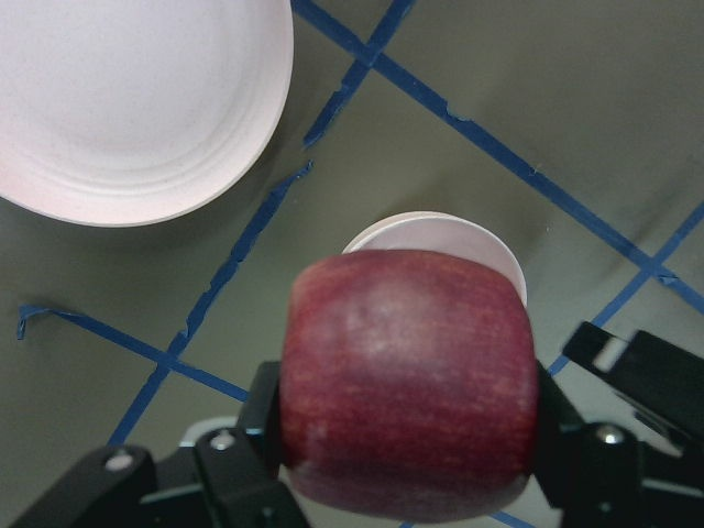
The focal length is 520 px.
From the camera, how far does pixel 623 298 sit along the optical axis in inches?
14.47

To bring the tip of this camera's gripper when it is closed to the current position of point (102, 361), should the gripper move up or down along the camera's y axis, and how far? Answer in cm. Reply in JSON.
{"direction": "down", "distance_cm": 2.8}

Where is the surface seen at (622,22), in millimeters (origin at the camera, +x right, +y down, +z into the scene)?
(150, -137, 294)

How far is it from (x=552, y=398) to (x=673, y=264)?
0.958ft

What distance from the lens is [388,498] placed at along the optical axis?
0.123 m

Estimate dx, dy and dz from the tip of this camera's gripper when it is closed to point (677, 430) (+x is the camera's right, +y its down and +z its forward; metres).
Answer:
(0.122, 0.033, 0.058)

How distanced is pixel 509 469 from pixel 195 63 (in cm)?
25.1

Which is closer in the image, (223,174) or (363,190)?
(223,174)

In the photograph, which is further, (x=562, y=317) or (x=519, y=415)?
(x=562, y=317)

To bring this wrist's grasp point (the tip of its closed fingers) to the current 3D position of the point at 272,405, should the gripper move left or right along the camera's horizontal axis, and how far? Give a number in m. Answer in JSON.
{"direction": "left", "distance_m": 0.033}

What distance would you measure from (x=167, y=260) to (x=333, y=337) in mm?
229

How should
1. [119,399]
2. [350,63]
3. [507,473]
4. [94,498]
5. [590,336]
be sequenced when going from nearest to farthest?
[94,498], [507,473], [590,336], [350,63], [119,399]

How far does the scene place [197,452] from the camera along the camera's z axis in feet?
0.333

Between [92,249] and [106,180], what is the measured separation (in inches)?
1.97

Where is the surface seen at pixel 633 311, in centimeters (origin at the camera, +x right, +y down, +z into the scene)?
(19.7, 3.6, 37.3)

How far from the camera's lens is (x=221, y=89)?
0.924ft

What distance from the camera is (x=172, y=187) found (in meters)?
0.292

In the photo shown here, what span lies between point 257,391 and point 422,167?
0.215 m

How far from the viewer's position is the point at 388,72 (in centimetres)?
29.2

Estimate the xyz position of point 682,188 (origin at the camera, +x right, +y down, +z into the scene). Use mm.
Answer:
(212, -48, 338)

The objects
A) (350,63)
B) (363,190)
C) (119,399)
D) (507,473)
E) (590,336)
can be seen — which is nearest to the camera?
(507,473)

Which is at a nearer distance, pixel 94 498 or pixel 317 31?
pixel 94 498

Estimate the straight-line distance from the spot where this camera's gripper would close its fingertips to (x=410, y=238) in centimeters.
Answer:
13.1

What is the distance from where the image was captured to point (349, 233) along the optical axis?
32.8 centimetres

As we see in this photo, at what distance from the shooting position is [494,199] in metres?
0.328

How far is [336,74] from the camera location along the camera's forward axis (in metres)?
0.290

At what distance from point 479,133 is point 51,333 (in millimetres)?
302
